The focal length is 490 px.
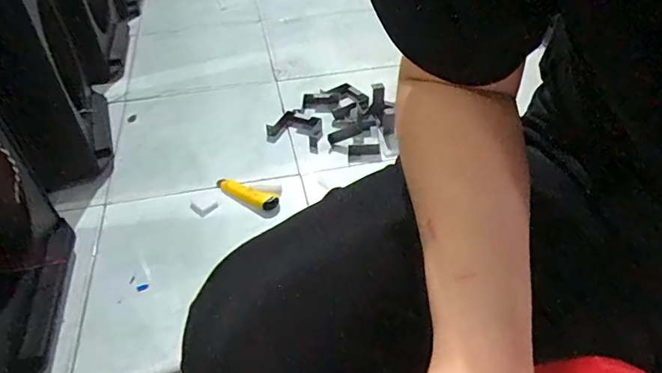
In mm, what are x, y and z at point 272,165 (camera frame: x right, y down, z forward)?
(-126, -46, 1045)

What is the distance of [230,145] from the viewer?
1130 millimetres

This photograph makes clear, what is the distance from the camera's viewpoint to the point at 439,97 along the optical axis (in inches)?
13.26

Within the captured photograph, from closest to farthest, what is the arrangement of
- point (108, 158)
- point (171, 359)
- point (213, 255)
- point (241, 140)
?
1. point (171, 359)
2. point (213, 255)
3. point (108, 158)
4. point (241, 140)

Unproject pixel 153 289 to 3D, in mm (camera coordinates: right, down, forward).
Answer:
(-298, 172, 815)

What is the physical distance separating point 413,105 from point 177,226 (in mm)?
699

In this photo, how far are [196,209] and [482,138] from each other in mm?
722

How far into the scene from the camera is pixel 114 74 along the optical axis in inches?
53.93

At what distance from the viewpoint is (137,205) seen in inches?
37.18

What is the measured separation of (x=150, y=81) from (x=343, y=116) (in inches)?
20.65

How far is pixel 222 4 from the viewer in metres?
1.530

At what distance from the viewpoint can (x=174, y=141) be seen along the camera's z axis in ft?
3.895

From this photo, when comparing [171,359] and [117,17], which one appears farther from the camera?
[117,17]

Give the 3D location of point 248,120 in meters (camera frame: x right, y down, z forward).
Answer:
(-0.199, -0.158, 1.173)

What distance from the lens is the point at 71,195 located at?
95.4 cm

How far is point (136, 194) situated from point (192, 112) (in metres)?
0.263

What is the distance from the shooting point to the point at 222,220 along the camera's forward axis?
93.7 centimetres

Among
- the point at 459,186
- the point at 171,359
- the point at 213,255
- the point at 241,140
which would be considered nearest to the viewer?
the point at 459,186

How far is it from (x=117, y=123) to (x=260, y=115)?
14.26 inches

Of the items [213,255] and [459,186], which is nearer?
[459,186]

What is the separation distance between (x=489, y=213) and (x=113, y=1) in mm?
1312

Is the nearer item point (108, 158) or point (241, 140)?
point (108, 158)

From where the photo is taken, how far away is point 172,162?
1137mm
